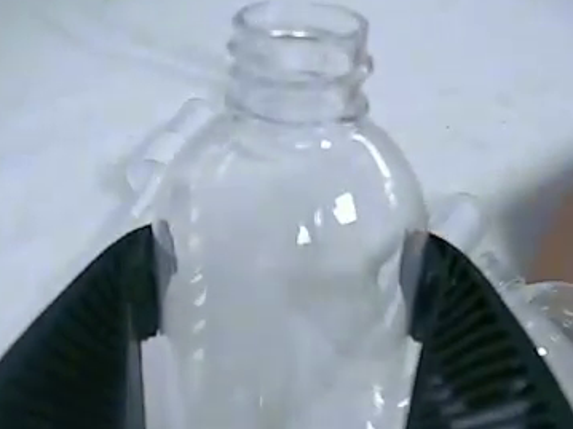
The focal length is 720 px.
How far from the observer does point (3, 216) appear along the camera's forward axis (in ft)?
0.870

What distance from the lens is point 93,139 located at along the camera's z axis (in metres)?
0.294

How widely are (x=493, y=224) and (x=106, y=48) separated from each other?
0.193m

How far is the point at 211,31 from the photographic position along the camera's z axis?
347 millimetres

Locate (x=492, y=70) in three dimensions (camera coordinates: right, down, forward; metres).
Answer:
(0.098, -0.068, 0.342)

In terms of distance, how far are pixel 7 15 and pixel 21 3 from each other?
0.011 metres

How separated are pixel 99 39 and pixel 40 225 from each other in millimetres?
119

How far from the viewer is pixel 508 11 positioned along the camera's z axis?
378mm

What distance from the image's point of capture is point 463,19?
371 millimetres

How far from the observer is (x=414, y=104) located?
32.4 cm

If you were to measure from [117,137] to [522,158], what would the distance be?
0.548 ft

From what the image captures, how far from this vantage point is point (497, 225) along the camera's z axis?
0.273m

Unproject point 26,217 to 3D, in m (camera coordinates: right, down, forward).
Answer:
(-0.095, 0.001, 0.265)

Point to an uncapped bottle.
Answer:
(286, 161)

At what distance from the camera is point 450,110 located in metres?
0.322
